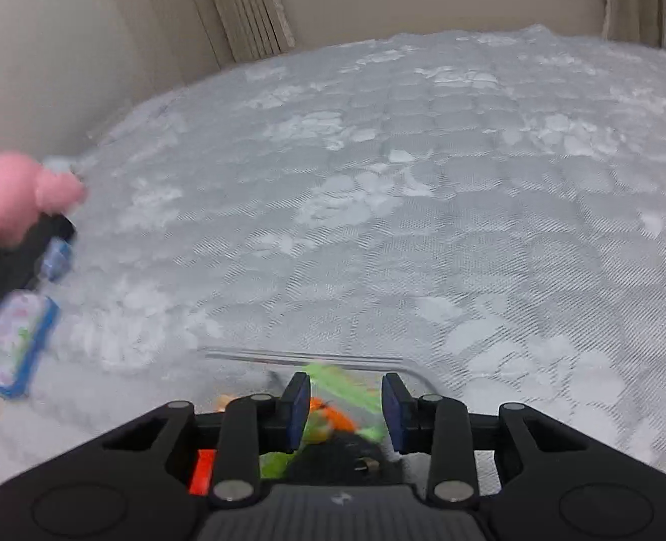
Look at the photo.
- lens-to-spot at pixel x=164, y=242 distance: 0.45m
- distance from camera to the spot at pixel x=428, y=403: 0.10m
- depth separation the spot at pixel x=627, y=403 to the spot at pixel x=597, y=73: 0.35m
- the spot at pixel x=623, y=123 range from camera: 0.40m
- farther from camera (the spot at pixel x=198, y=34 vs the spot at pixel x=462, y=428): The spot at pixel x=198, y=34
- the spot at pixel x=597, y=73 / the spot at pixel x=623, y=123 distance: 0.25m
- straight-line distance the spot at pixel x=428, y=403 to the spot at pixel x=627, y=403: 0.20m
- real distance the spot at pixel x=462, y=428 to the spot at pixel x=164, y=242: 0.45m
